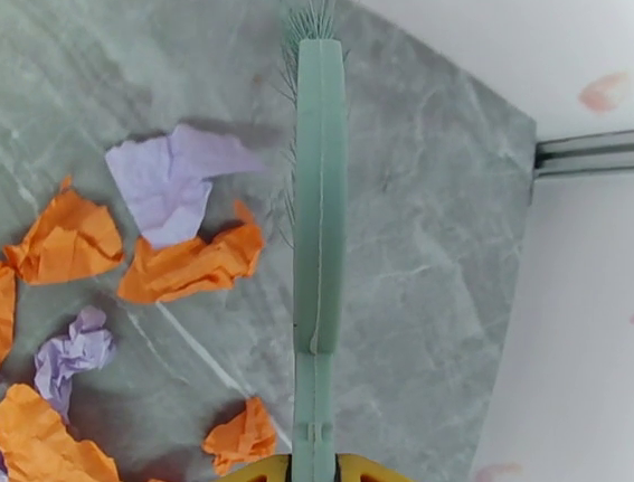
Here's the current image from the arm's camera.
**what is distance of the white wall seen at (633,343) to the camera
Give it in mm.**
347

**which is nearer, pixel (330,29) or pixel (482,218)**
pixel (330,29)

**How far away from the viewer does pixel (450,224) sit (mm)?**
361

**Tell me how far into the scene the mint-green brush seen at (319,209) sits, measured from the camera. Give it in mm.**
83

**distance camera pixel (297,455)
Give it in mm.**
76

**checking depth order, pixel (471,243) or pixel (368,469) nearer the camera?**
pixel (368,469)

